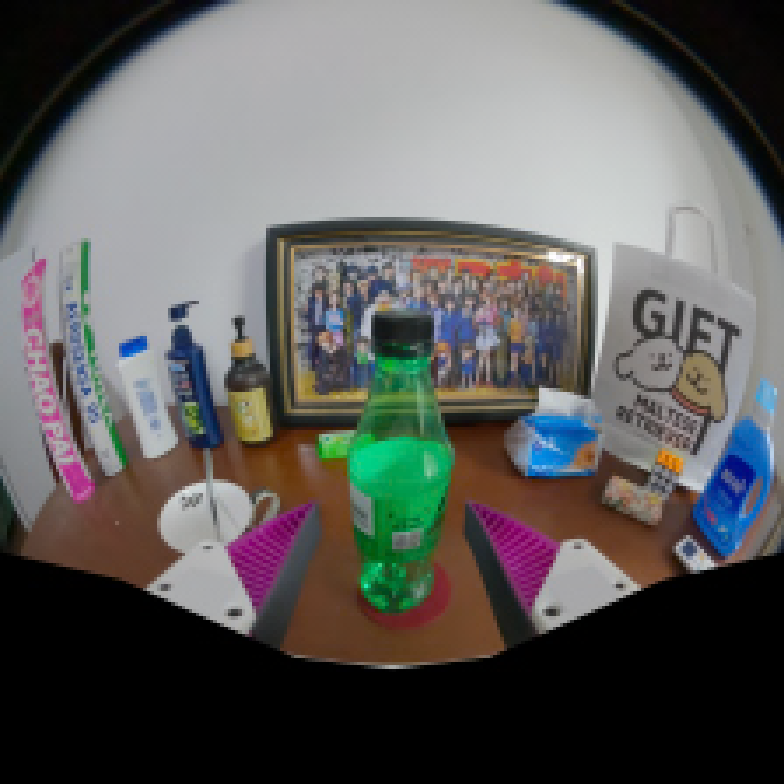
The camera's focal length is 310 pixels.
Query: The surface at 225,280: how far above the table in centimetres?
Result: approximately 26.9 centimetres
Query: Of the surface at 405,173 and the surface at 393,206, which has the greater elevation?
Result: the surface at 405,173
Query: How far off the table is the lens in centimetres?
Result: approximately 27.3 centimetres
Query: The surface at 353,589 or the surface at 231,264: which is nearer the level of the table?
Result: the surface at 353,589
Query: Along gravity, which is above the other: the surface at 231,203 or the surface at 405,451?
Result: the surface at 231,203
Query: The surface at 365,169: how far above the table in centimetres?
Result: approximately 46.6 centimetres
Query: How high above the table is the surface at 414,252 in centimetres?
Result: approximately 29.7 centimetres
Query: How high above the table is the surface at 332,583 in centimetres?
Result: approximately 0.0 centimetres
